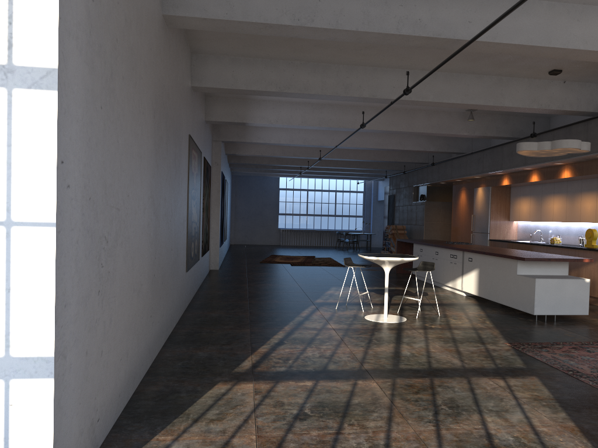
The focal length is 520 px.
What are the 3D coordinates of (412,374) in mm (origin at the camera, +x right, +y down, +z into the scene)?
(870, 1334, 4941)

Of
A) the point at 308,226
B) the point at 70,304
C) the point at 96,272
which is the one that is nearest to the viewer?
the point at 70,304

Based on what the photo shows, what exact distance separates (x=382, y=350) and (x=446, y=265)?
574cm

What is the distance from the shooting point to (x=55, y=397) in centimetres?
244

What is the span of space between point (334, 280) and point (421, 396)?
8029 millimetres

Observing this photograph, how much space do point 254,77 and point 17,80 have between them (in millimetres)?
6107

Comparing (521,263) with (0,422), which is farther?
(521,263)

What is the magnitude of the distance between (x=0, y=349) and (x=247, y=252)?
1882cm

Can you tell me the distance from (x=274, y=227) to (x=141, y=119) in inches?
902

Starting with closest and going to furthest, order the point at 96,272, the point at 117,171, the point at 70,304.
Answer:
the point at 70,304 < the point at 96,272 < the point at 117,171

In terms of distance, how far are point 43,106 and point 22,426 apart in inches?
58.2

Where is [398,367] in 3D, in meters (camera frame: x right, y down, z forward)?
(0.78, 1.32, 5.18)

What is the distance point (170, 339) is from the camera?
604cm

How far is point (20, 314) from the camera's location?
2.37 metres

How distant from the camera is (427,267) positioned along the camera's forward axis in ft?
26.9

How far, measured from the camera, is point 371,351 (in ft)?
18.9

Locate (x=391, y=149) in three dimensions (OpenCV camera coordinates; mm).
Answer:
(1974, -2419, 14487)

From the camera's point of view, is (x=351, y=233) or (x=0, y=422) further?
(x=351, y=233)

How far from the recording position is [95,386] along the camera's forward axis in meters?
3.10

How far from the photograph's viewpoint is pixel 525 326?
7395 mm

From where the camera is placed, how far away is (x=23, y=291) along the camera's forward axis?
2.37m

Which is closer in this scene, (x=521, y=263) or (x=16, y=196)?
(x=16, y=196)

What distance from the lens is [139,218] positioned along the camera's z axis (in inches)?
169
